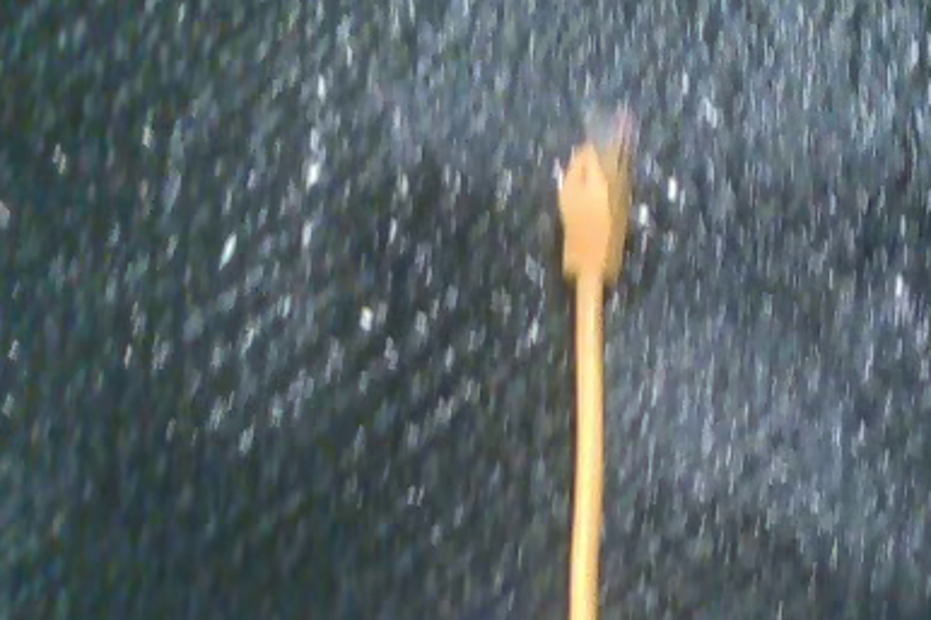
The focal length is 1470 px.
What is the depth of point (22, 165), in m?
0.338
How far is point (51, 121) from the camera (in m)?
0.338
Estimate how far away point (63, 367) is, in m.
0.338
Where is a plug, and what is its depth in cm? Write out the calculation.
Position in the image: (594, 208)
Edge pixels: (587, 279), (600, 123)
Apparent span = sqrt((600 - 587)^2 + (279 - 123)^2) = 157 px
Real span: about 3.6 cm
Distance = focal length * real span / apparent span = 1470 * 3.6 / 157 = 33.7 cm
